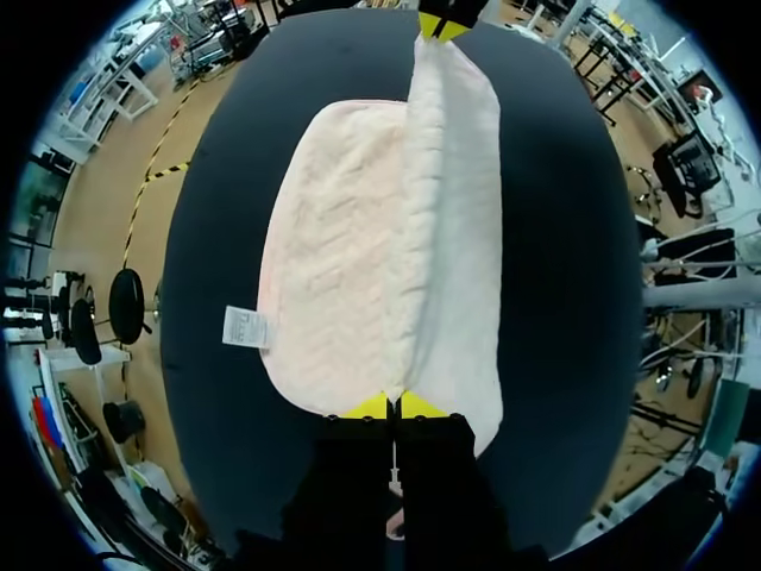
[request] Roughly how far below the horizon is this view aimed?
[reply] Approx. 84 deg
